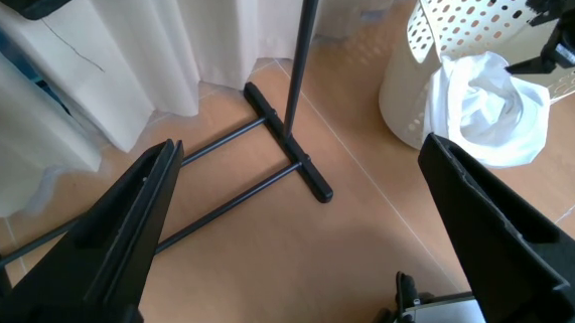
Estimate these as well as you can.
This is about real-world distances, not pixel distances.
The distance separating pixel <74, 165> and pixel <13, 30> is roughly 15.6 inches.
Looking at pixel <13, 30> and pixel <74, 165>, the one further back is pixel <74, 165>.
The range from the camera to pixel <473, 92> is 24.6 inches.
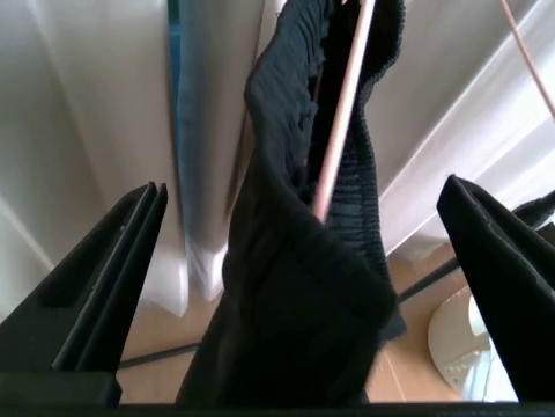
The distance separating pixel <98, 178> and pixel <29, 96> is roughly 8.0 inches.
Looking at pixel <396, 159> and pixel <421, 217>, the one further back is pixel <421, 217>.
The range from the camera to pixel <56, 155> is 18.7 inches.
